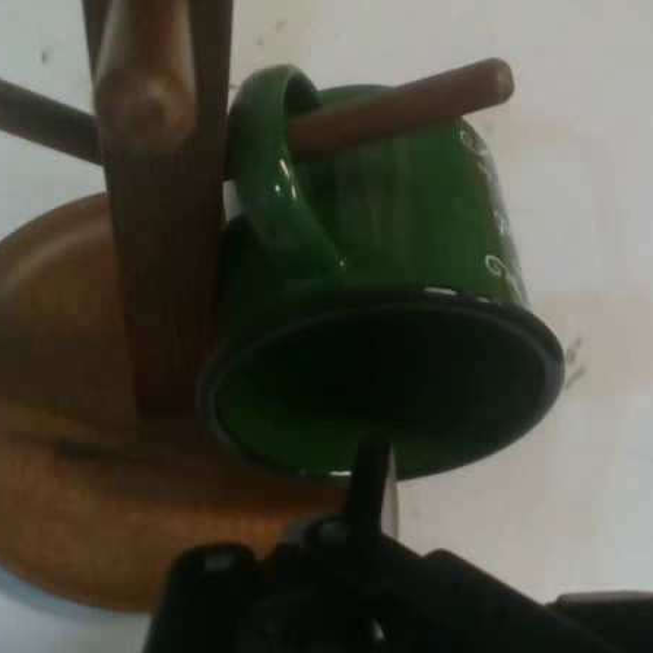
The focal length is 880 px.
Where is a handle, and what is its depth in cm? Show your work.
Location: (273, 94)
Edge pixels: (264, 71), (296, 273)
Span in pixels = √((296 - 264)² + (273 - 71)²) = 205 px
Real span ≈ 4.7 cm
Distance = focal length · real span / span in pixels = 880 · 4.7 / 205 = 20.2 cm
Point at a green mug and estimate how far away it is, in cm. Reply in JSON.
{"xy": [380, 357], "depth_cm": 26.3}
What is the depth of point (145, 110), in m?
0.083
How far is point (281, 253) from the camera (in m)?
0.188
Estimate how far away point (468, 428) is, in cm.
25.1
